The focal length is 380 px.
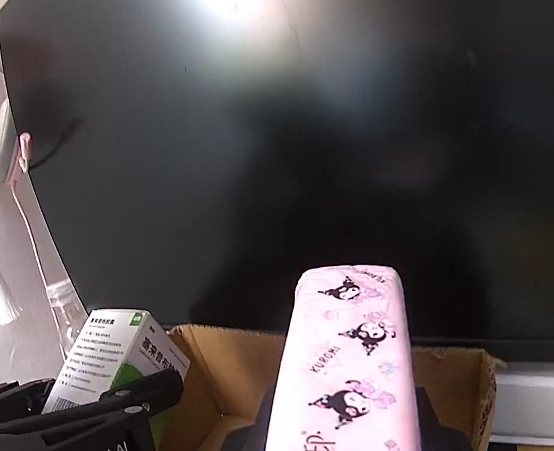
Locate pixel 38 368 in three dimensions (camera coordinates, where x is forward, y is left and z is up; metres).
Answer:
(0.403, 0.323, -0.163)

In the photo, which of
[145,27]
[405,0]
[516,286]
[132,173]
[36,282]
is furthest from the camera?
[36,282]

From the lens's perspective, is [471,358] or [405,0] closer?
[405,0]

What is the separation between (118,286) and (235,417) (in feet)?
0.522

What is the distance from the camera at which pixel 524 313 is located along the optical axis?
0.588ft

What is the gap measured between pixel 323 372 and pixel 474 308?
0.142m

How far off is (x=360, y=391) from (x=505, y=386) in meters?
0.190

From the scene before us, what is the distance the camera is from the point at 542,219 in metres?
0.158

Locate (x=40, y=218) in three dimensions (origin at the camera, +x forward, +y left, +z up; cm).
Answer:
(36.7, 26.6, 2.1)

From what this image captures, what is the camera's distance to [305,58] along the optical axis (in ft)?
0.588

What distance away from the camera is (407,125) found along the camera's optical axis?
17.2 cm

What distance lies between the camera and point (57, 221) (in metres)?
0.323

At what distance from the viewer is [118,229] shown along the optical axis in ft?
0.946

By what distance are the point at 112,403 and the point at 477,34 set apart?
219 millimetres

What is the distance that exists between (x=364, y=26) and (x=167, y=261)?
207 mm

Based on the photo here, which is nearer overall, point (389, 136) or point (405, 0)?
point (405, 0)

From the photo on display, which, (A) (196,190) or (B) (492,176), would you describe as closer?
(B) (492,176)

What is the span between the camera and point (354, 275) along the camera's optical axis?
135 mm

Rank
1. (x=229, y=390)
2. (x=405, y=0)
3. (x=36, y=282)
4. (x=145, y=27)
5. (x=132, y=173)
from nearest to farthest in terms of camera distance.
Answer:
(x=405, y=0) → (x=145, y=27) → (x=132, y=173) → (x=229, y=390) → (x=36, y=282)

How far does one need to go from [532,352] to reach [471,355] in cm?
4.7

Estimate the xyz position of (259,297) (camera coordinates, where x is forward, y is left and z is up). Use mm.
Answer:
(255, 12, -48)

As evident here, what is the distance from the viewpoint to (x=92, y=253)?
31.7cm

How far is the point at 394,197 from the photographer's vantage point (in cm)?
18.9
